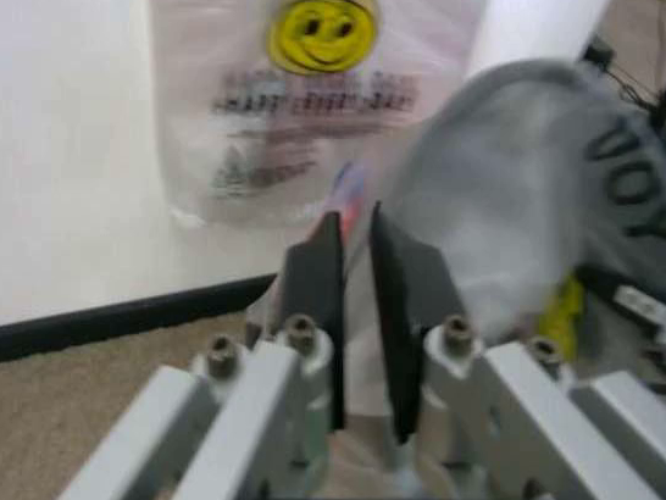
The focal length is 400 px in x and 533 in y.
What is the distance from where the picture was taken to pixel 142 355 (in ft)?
1.857

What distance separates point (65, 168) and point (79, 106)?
0.061m

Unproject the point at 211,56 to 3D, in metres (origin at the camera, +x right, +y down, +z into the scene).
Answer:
(-0.119, -0.142, 0.380)

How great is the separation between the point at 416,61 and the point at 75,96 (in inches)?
14.11

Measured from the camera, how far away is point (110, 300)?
53.3 centimetres

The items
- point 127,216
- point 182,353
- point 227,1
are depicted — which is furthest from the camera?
point 182,353

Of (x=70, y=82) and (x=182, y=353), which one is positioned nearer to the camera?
(x=70, y=82)

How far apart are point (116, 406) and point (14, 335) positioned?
14.5cm

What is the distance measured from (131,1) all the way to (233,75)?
103mm

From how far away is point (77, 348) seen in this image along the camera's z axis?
0.546 meters

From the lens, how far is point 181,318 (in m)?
0.602

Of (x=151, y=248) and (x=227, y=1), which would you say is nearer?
(x=227, y=1)

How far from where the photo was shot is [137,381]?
0.544 m

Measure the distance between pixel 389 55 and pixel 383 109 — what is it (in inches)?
1.87

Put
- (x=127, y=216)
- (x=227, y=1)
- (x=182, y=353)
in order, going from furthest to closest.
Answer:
(x=182, y=353) → (x=127, y=216) → (x=227, y=1)

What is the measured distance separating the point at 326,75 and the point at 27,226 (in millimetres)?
357

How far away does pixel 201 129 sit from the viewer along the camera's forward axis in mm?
412

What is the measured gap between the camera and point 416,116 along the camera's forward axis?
0.478 meters

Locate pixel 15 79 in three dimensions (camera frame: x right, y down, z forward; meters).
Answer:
(-0.292, -0.117, 0.350)

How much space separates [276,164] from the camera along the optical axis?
0.453 meters

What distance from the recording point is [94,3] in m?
0.344

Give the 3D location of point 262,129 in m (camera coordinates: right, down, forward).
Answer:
(-0.077, -0.099, 0.431)
